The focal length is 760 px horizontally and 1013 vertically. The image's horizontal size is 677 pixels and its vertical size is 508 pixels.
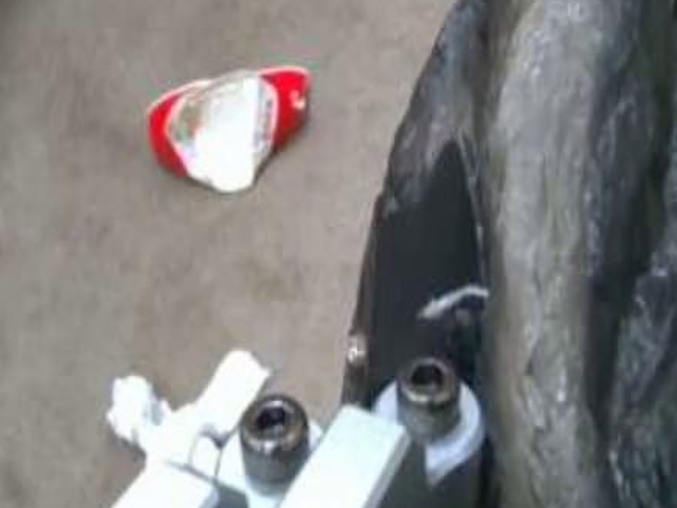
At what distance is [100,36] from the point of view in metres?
0.873

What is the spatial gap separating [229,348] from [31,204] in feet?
0.813

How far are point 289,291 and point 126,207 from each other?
18.1 cm

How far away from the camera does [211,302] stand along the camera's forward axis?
2.196 ft

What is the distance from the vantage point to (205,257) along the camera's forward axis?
696mm

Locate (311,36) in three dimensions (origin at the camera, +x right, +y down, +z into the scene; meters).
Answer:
(-0.029, -0.180, 0.835)

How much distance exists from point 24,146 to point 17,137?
1.6cm

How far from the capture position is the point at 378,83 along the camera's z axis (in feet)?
2.579

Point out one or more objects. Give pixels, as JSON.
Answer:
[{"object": "bag liner", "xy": [614, 142]}, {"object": "white paper wad", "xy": [229, 392]}]

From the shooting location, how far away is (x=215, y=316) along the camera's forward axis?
66.1cm

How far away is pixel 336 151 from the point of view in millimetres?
746

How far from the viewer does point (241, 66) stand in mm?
822

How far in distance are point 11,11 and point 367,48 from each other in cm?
42.9

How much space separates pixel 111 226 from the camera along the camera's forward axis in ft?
2.379

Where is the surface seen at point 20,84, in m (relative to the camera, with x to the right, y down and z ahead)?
(-0.342, -0.138, 0.841)
